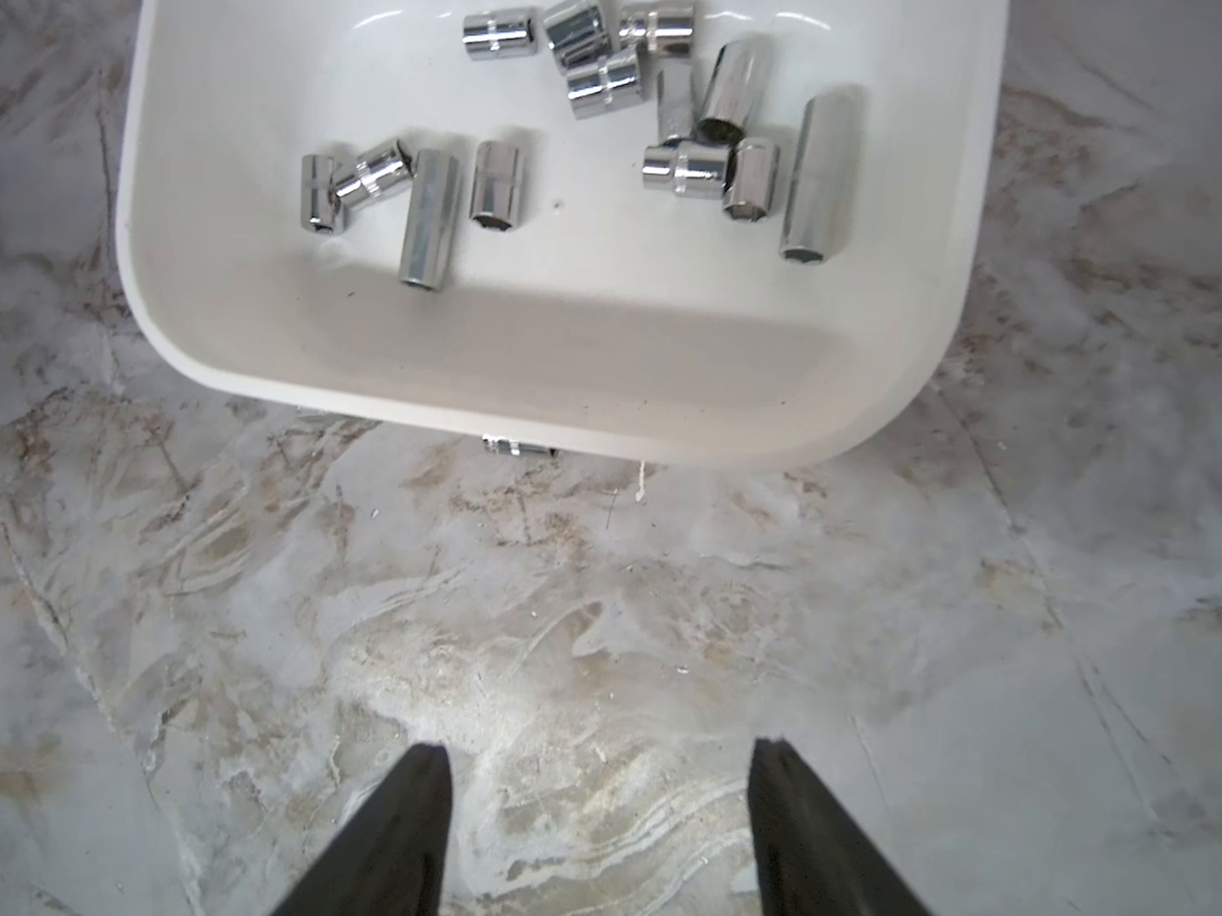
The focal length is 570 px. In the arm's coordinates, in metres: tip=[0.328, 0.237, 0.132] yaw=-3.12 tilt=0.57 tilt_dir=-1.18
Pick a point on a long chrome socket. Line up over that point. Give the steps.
Long chrome socket: pixel (436, 188)
Where the gripper would land: (677, 614)
Offset right in the picture ≈ -0.089 m
Offset up in the picture ≈ 0.148 m
Picture right, in the arm's axes = (cos(yaw), sin(yaw)) = (cos(-3.12), sin(-3.12)) = (-1.000, -0.022)
Picture up, in the arm's axes = (-sin(yaw), cos(yaw)) = (0.022, -1.000)
Move = offset right × picture right + offset up × picture up = -0.089 × (-1.000, -0.022) + 0.148 × (0.022, -1.000) = (0.092, -0.146) m
Goal = tip + move = (0.328, 0.237) + (0.092, -0.146) = (0.420, 0.091) m
Distance to move = √(0.092² + (-0.146)²) = 0.173 m
Lined up to begin with (within 0.02 m)? 0.173 ≥ 0.02, so no
